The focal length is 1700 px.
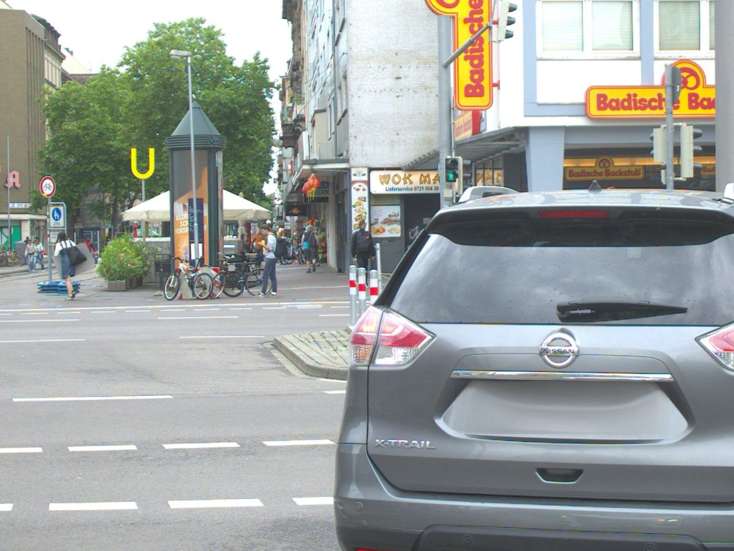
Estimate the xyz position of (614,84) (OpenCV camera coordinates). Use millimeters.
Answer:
(5608, -4291, 38645)

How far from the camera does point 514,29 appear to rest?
112ft

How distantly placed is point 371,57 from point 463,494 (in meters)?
47.8

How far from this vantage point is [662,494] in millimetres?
5297

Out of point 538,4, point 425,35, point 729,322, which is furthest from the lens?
point 425,35

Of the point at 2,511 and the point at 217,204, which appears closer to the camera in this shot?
the point at 2,511

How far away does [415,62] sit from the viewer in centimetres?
5274

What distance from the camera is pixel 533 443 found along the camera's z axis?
542cm

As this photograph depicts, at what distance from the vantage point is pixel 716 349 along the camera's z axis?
5323 millimetres

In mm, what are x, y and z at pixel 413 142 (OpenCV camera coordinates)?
(1450, -4086, 52790)

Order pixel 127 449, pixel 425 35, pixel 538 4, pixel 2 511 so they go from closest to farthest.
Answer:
pixel 2 511, pixel 127 449, pixel 538 4, pixel 425 35

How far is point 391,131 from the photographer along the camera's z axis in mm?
52752

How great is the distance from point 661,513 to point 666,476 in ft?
0.38

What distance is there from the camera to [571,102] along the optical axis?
38.6 meters

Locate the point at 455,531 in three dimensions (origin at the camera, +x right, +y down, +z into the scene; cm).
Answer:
(28, 81, 543)

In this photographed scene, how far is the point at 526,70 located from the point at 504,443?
33.9 m

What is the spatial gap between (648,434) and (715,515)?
32 centimetres

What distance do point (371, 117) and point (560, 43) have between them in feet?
47.9

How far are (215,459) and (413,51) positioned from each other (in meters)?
41.9

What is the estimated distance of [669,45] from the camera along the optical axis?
127 feet

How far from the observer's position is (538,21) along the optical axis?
38500 mm

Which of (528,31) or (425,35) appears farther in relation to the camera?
(425,35)

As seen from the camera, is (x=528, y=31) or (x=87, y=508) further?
(x=528, y=31)
